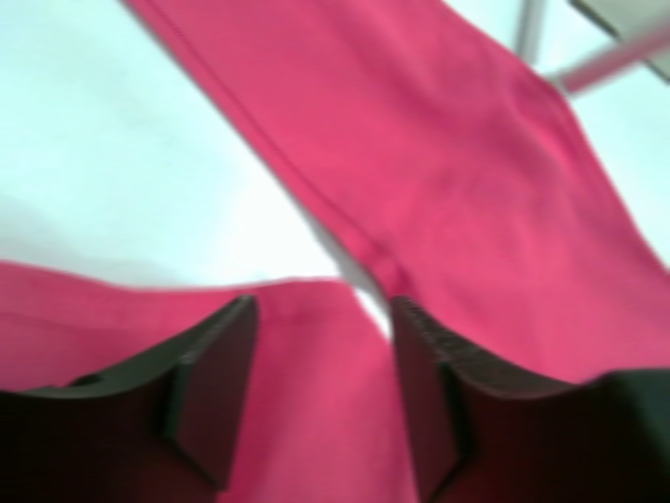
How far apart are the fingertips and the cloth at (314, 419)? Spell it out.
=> ten centimetres
